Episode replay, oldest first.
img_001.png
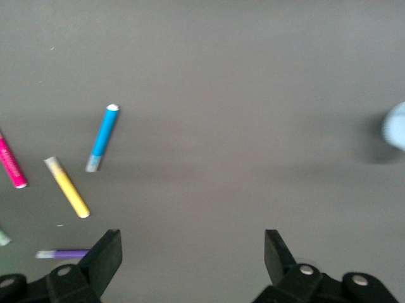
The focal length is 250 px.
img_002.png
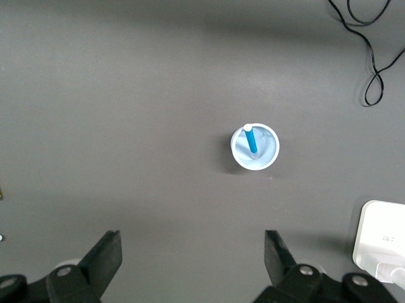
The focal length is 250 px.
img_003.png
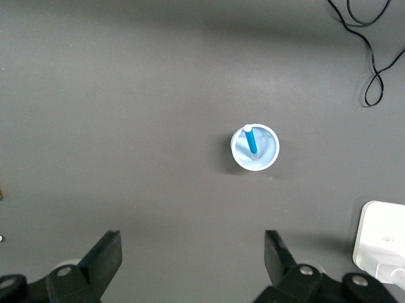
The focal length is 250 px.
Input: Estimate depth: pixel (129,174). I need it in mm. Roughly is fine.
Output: 571
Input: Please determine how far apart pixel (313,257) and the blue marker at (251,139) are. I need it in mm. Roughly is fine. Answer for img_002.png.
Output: 344
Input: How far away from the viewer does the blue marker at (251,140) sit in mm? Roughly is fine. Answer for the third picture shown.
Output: 481
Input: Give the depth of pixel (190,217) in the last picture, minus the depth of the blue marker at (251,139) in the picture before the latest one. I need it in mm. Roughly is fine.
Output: 101
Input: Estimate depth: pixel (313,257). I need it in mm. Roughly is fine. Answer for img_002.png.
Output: 584
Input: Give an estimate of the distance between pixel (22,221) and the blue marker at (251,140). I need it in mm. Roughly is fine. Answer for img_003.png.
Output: 573
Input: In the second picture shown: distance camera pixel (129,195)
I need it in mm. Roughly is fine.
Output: 576
